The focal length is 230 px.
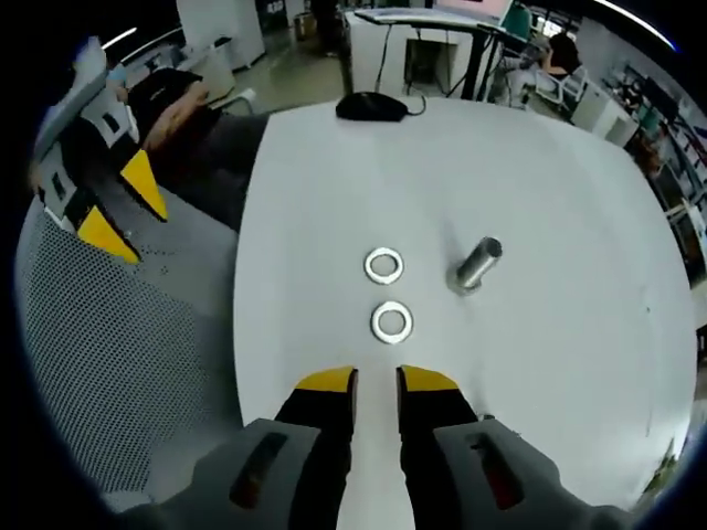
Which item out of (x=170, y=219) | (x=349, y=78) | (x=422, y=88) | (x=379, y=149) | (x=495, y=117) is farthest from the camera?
(x=349, y=78)

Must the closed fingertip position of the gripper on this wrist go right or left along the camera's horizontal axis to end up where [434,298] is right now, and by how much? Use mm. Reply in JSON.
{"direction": "right", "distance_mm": 47}

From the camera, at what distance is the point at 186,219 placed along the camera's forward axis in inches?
6.86

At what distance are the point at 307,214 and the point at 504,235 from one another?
21.5cm

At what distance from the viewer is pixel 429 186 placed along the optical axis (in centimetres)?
25.3

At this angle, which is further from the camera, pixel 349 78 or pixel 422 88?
pixel 349 78

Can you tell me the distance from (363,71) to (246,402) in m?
2.122

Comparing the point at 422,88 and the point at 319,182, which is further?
the point at 422,88

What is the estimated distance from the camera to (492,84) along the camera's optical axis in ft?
4.488

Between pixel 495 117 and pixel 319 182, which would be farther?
pixel 495 117

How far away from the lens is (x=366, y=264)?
21.3 centimetres

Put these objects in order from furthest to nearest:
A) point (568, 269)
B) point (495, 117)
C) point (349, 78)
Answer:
1. point (349, 78)
2. point (495, 117)
3. point (568, 269)

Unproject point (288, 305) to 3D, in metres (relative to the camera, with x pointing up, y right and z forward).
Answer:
(-0.037, -0.072, 0.200)

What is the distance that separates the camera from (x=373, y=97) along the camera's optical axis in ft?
0.961

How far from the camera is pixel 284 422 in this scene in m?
0.061

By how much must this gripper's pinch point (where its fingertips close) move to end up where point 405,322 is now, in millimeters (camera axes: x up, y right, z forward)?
(6, 20, 62)

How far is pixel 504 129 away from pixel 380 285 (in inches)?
14.33

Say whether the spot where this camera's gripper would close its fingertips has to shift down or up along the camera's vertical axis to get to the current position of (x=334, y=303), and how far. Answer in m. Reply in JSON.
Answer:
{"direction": "up", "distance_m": 0.021}

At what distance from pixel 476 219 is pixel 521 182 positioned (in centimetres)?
11.6

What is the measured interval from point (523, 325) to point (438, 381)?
0.501ft

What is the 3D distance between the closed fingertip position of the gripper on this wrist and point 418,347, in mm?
64

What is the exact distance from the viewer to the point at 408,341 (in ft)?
0.607

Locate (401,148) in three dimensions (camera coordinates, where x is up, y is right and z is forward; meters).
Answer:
(0.153, 0.043, 0.282)

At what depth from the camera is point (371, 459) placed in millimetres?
143

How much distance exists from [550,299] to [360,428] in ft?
0.741

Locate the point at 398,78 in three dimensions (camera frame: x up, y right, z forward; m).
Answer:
(1.519, 0.238, 1.466)

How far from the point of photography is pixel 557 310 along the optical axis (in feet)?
0.614
